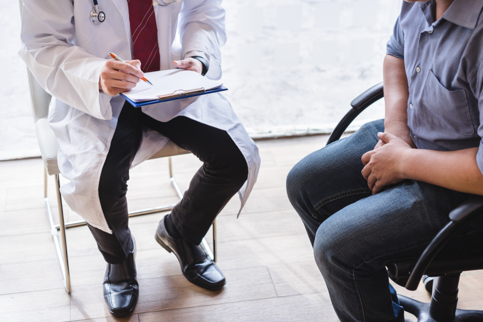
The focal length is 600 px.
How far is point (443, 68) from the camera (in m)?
1.239
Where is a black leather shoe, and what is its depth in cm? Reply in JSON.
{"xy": [121, 285], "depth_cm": 163.3}
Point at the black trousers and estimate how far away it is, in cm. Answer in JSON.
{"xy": [199, 190], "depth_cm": 163.0}
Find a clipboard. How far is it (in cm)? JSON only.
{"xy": [175, 95], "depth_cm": 137.0}
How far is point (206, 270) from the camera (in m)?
1.705
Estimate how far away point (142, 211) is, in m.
1.952
